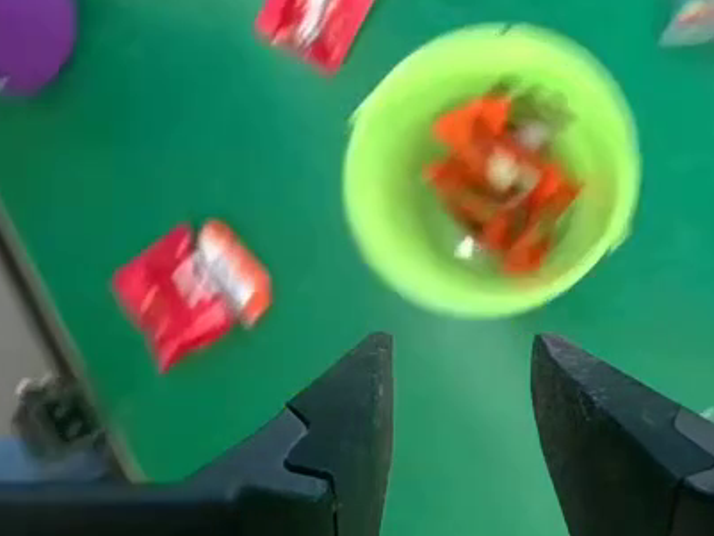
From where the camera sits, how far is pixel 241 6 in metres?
0.463

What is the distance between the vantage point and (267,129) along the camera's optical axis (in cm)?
45.6

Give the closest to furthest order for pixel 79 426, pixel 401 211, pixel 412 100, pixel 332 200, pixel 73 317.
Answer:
pixel 412 100 → pixel 401 211 → pixel 332 200 → pixel 79 426 → pixel 73 317

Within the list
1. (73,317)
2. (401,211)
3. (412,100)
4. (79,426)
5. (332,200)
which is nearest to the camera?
(412,100)

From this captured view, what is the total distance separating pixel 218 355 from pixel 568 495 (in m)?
0.409

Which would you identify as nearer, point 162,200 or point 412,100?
point 412,100

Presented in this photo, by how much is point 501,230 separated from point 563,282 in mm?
103

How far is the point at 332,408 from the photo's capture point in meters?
0.075

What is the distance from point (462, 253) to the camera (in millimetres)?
394

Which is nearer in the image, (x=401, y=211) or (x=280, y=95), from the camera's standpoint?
(x=401, y=211)

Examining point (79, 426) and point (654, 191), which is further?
point (79, 426)

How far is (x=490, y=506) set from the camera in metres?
0.403

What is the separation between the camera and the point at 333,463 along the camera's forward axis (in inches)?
2.43

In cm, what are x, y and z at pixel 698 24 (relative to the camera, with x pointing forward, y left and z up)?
(34.9, -22.0, 15.8)

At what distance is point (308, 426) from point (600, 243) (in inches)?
9.44

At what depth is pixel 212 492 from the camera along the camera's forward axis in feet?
0.119

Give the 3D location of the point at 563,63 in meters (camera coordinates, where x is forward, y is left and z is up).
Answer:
(0.283, -0.105, 0.104)

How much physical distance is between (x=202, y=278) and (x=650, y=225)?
0.326 m

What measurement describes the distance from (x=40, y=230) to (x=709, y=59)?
0.537 m

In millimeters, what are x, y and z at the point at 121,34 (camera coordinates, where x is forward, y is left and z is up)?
(496, 191, 191)

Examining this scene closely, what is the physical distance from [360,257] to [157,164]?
0.187m

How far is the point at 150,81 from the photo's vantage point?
48.8cm

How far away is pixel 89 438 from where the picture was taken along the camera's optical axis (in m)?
0.479
